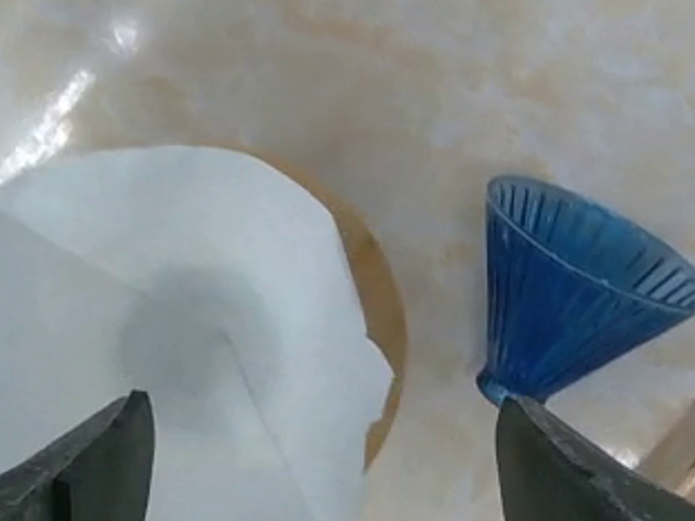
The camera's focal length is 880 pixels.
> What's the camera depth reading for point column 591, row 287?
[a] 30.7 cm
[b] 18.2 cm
[a]
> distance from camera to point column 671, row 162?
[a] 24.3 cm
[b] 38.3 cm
[b]
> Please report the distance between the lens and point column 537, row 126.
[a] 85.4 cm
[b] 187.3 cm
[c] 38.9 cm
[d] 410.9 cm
[c]
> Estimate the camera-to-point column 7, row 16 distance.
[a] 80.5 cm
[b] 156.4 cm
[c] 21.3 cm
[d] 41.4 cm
[d]
